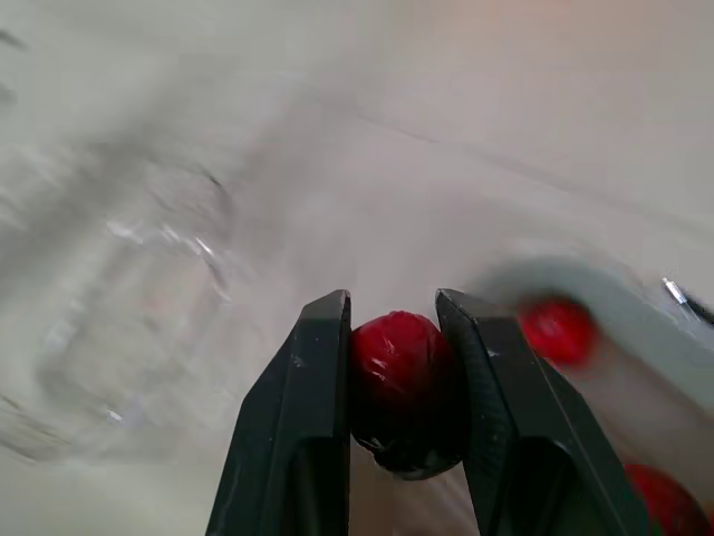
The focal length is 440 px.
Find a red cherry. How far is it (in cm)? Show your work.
Position in the image: (559, 326)
Edges: (524, 313), (592, 347)
Size in the image = √((592 − 524)² + (347 − 313)²) = 76 px
Real size ≈ 3.0 cm
Depth = focal length × real size ÷ size in the image = 440 × 3.0 ÷ 76 = 17.4 cm
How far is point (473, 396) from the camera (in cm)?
7.1
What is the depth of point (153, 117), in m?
0.366
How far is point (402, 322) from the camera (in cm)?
8.0
